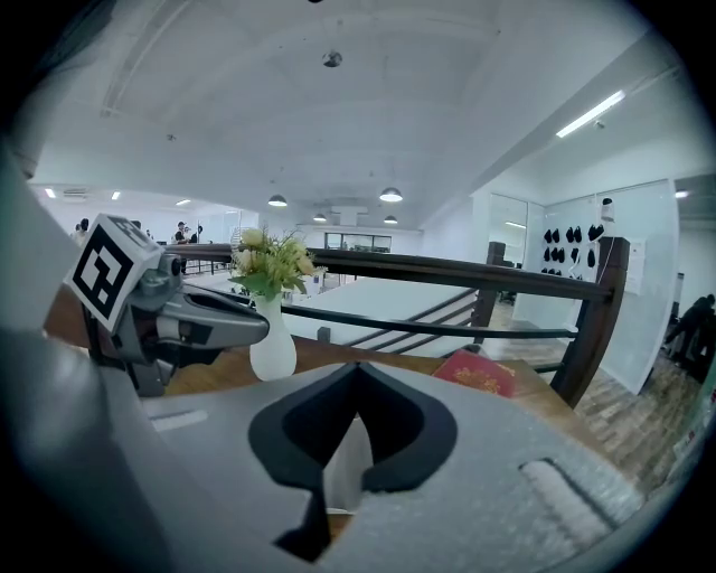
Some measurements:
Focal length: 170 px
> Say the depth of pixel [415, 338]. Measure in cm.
Roughly 210.0 cm.
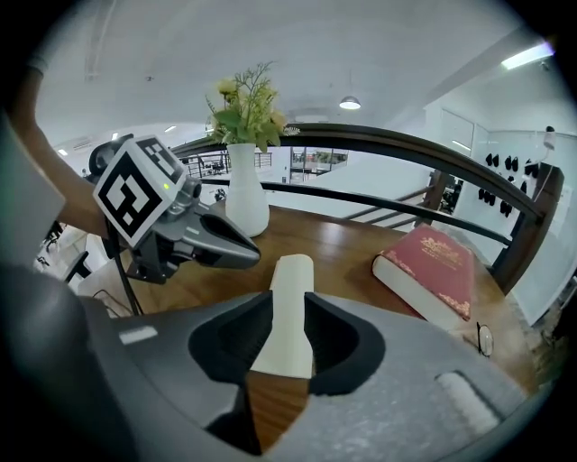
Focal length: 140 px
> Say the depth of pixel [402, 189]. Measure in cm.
Roughly 151.7 cm.
